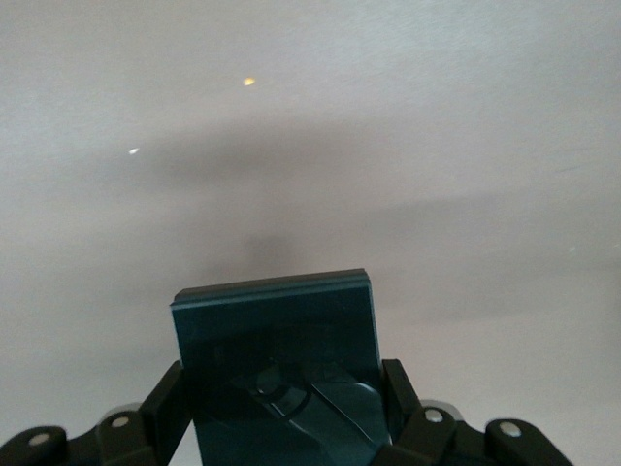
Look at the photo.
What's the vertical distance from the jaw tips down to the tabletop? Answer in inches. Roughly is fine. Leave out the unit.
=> 4
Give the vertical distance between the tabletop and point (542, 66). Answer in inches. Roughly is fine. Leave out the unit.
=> 0
